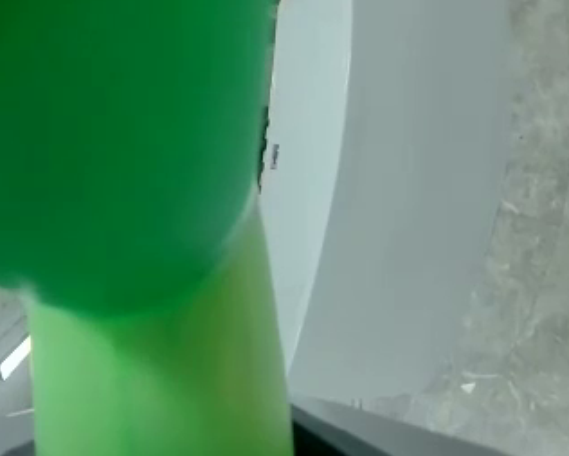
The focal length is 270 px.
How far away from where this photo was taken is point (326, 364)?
2.428 ft

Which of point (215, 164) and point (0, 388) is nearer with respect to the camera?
point (215, 164)

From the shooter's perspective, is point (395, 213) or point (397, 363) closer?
point (395, 213)

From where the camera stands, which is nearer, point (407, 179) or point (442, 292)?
point (407, 179)

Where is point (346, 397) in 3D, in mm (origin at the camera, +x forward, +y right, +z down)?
(818, 230, 538)

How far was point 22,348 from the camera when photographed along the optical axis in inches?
66.69

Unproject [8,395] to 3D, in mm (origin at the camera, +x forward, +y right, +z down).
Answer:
(1645, -2980, 1897)

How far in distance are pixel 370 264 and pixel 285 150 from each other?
54.0 centimetres

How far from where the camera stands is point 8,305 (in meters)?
1.853

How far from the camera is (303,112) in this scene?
847mm

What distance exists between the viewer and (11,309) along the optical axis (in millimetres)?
1846

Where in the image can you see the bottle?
(141, 247)

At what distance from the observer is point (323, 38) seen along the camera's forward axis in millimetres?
702

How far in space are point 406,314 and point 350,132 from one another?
523mm

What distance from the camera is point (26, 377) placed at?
2037 millimetres

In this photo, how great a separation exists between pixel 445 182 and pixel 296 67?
2.009 ft

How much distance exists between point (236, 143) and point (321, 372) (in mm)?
816

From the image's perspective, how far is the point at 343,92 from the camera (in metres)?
0.596
